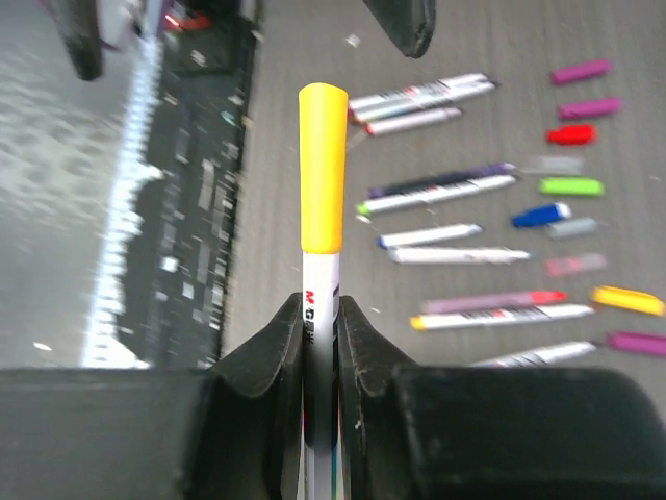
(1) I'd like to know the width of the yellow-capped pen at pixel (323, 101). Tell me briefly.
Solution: Close to 1.1 centimeters.
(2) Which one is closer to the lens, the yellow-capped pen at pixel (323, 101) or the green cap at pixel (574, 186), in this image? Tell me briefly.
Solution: The yellow-capped pen is nearer.
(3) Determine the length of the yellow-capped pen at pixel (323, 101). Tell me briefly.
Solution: Best guess, 4.1 centimeters.
